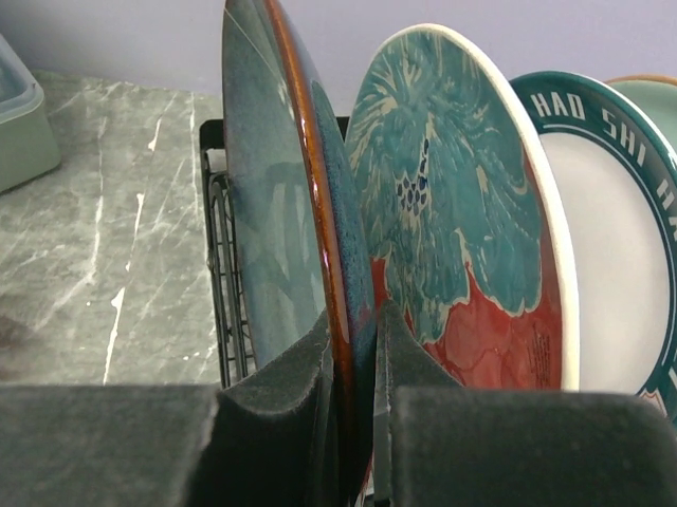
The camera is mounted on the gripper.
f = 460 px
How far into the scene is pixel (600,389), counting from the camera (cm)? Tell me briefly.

Depth: 20 cm.

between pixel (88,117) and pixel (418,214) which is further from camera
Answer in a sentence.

I think pixel (88,117).

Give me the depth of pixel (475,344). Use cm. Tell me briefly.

Somewhere near 19 cm.

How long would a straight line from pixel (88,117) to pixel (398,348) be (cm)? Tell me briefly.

Around 59 cm.

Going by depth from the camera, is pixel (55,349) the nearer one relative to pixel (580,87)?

No.

